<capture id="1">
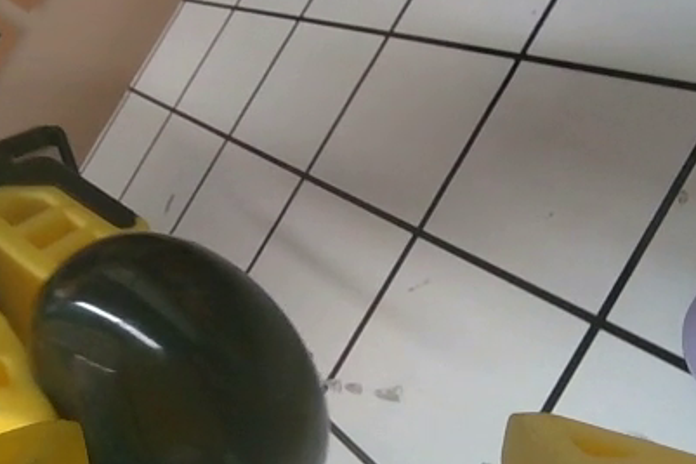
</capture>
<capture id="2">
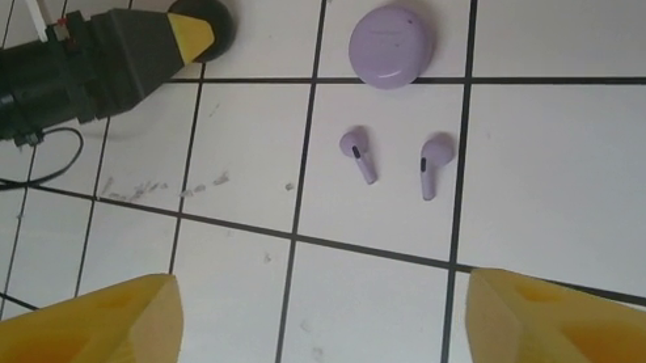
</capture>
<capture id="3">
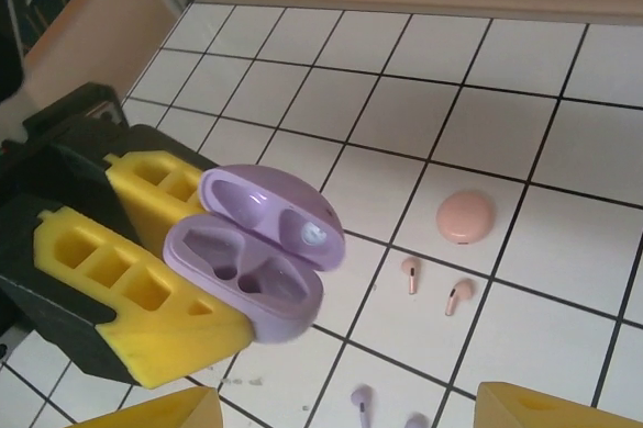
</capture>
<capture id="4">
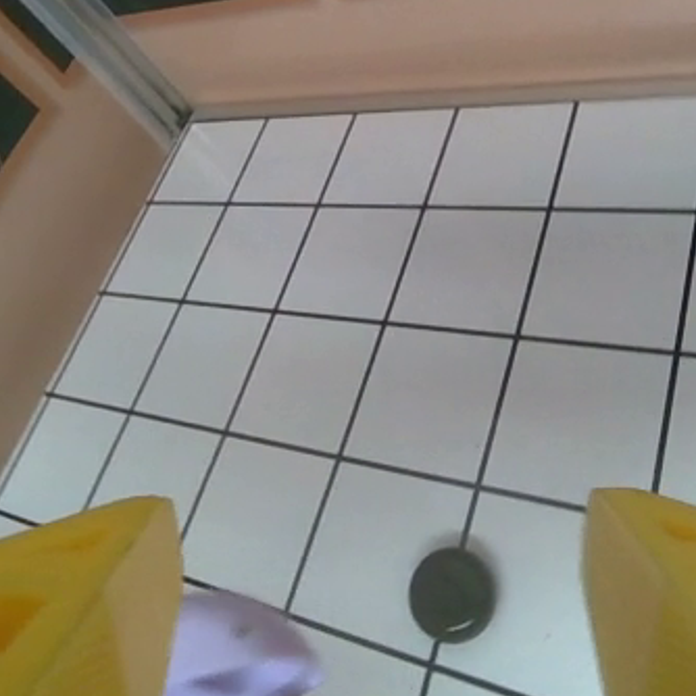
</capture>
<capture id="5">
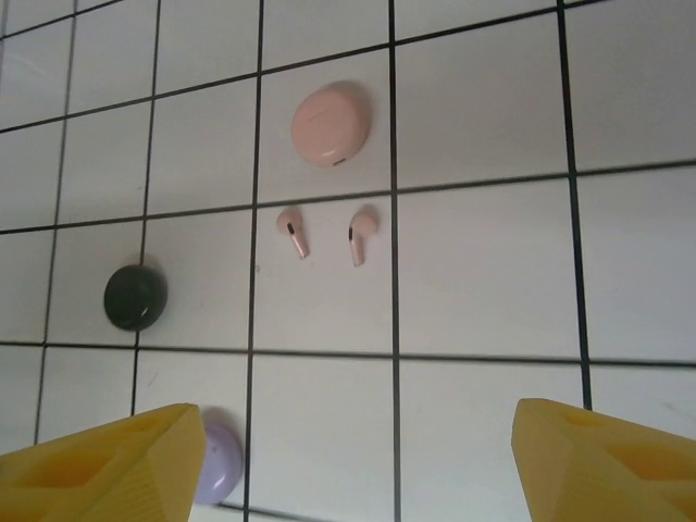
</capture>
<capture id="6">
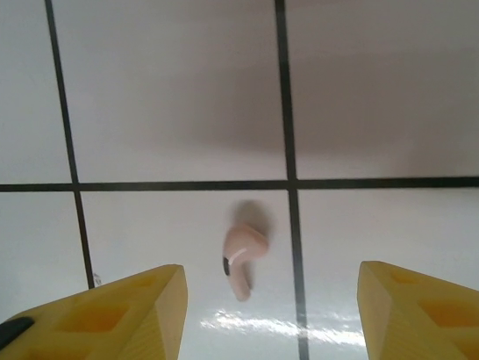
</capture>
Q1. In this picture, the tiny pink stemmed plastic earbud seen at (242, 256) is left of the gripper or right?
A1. left

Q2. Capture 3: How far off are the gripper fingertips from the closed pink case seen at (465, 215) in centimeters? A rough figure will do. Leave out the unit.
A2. 32

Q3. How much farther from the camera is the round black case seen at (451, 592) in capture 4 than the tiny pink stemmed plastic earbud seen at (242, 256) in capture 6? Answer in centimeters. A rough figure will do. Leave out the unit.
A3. 31

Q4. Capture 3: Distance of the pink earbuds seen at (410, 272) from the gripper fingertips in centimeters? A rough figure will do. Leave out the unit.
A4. 31

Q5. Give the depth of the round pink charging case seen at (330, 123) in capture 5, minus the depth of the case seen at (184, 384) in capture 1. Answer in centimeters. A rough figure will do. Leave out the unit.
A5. 18

